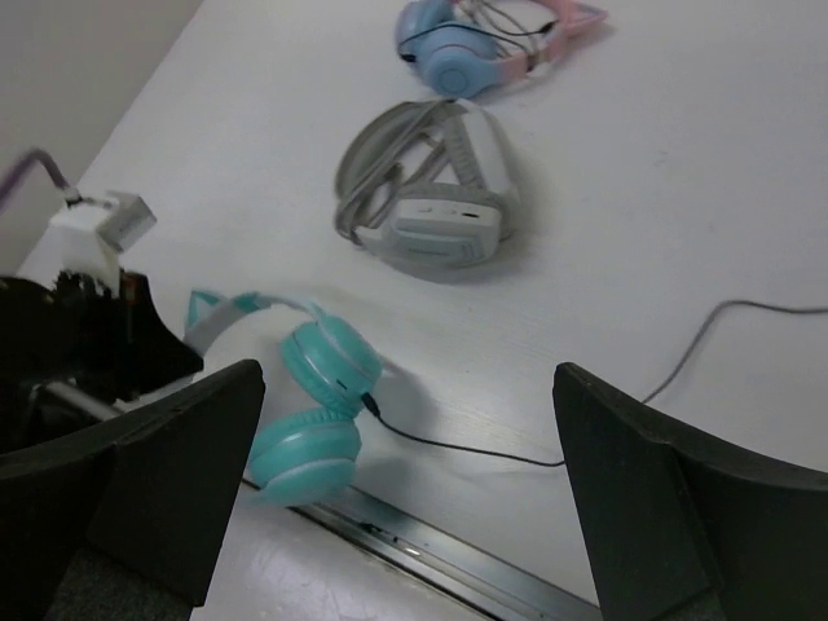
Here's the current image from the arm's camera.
left or right from the gripper to the grey-white headphones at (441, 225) = right
approach-axis distance from fingertips to the grey-white headphones (mm) = 260
